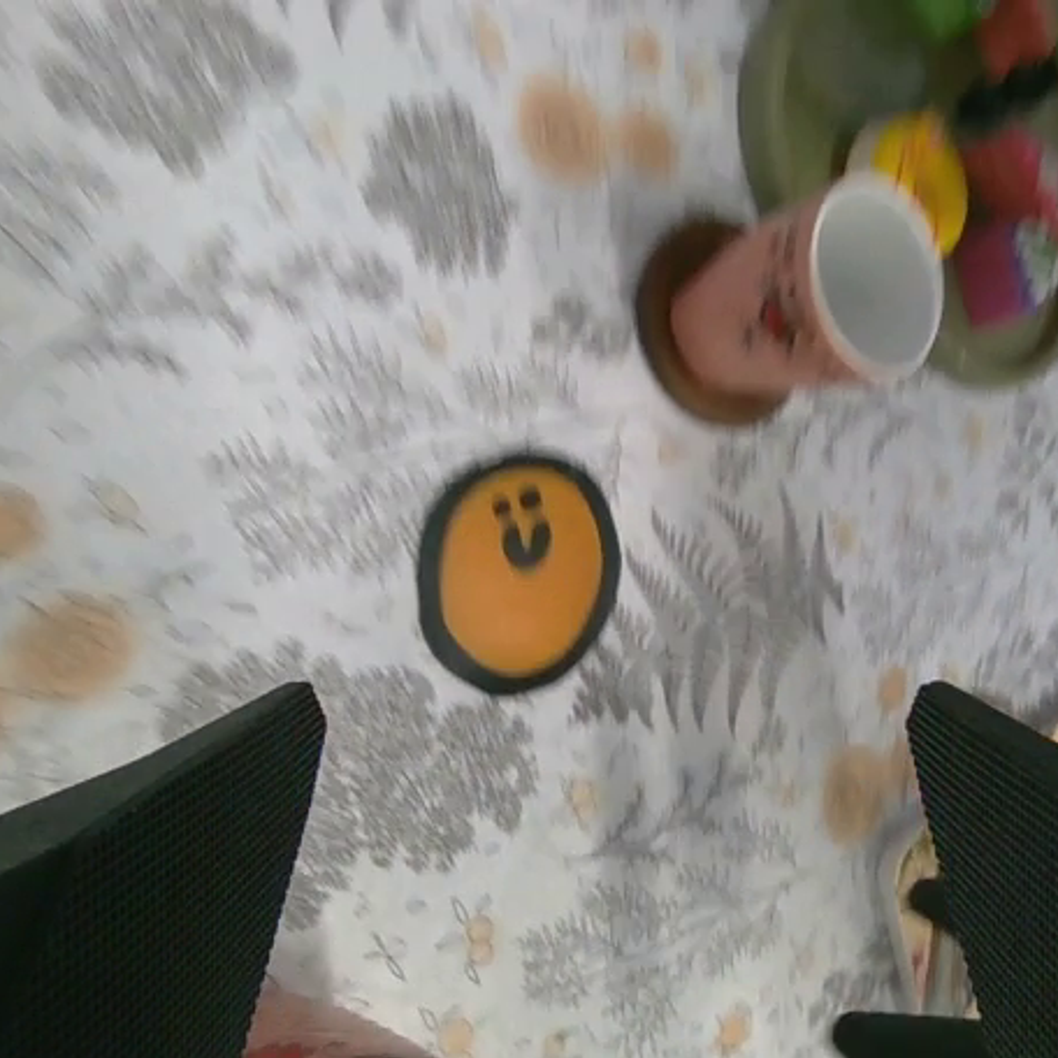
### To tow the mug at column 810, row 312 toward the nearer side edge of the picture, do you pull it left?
no

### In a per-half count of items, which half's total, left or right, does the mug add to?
right

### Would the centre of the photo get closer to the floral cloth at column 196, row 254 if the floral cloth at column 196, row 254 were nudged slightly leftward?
no

